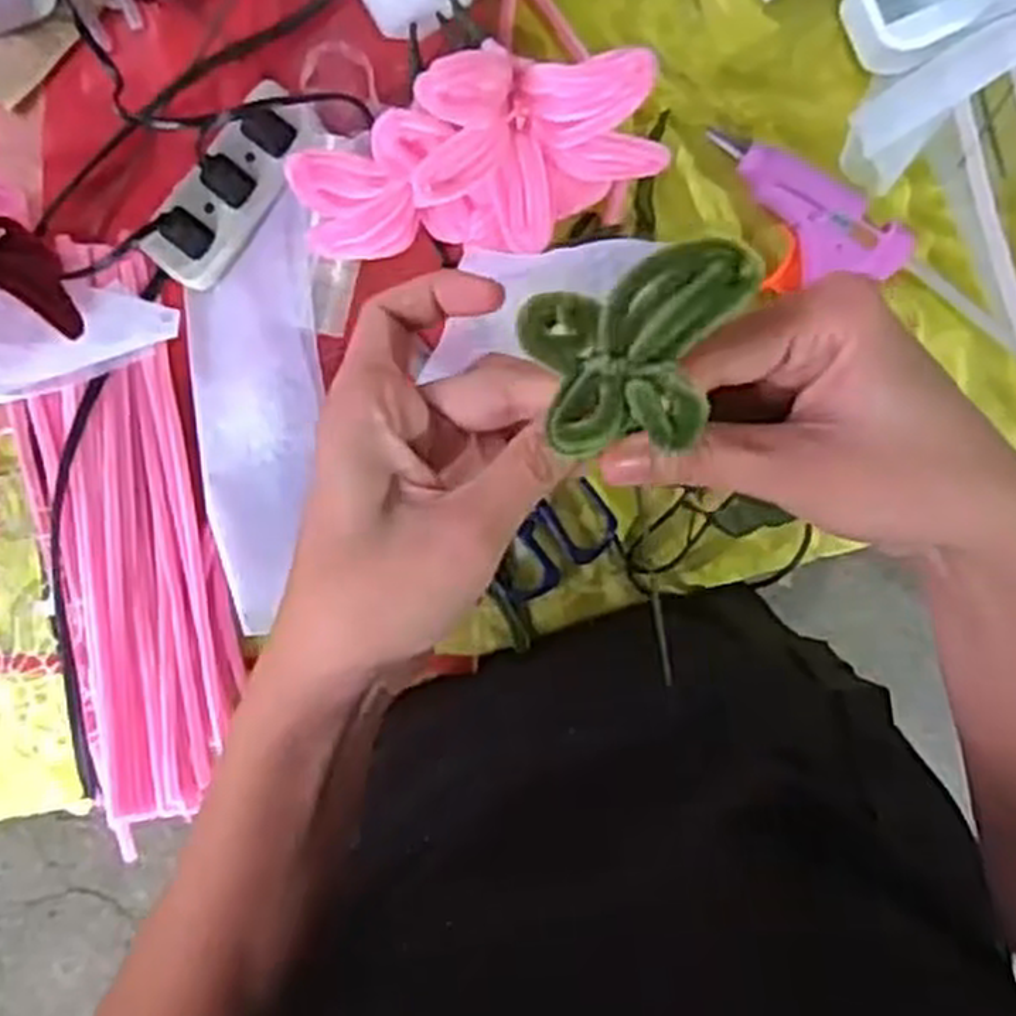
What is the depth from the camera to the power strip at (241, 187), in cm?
57.3
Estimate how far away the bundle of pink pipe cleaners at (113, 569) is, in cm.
58.2
